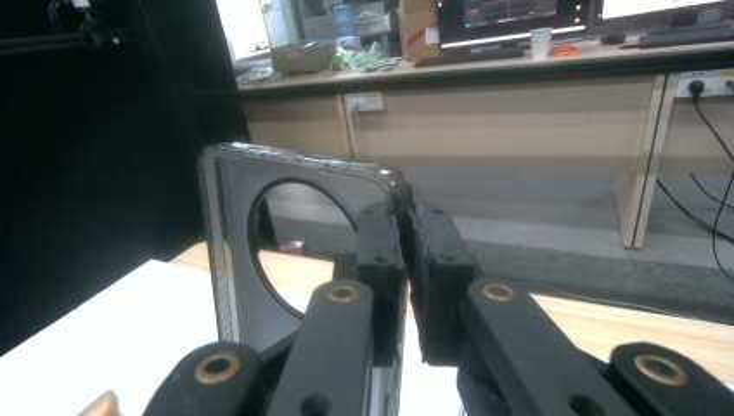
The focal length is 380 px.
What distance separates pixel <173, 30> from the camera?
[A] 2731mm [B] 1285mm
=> B
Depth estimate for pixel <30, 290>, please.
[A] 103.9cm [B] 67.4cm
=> A
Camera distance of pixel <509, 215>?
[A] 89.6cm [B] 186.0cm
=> B
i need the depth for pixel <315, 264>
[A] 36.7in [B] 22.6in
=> B
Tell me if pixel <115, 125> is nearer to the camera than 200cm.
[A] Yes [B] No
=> A
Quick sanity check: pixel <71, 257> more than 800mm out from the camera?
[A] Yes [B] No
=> A
